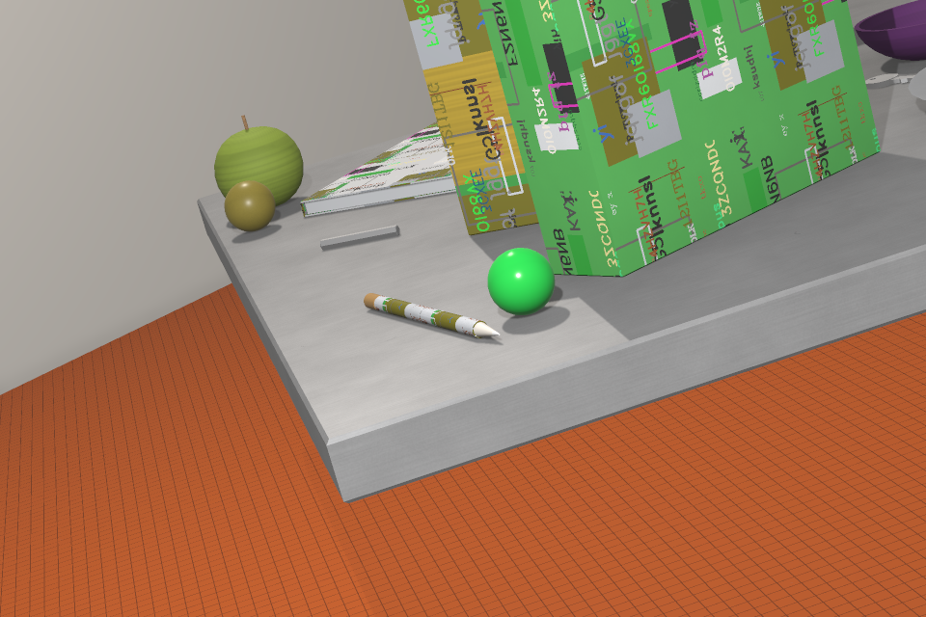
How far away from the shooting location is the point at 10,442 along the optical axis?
389.2cm

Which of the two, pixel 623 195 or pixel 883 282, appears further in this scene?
pixel 623 195

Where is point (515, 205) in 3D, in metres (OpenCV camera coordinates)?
(0.030, -0.058, 1.147)

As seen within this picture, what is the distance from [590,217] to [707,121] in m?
0.082

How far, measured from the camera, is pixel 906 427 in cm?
268.8

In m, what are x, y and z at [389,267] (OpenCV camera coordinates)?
(-0.042, -0.023, 1.142)

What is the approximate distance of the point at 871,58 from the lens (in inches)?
53.38

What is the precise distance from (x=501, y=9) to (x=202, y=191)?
3785mm

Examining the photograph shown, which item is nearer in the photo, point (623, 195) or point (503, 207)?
point (623, 195)

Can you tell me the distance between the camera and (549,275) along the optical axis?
3.119ft

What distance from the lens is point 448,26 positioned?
112.5cm

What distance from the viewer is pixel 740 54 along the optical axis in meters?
1.021

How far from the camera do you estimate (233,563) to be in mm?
2891

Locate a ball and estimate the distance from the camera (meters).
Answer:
[521,281], 0.944 meters

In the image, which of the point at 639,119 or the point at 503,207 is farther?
the point at 503,207

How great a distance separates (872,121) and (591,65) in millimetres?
198

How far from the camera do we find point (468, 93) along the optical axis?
1134 millimetres

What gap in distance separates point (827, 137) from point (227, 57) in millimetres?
3817
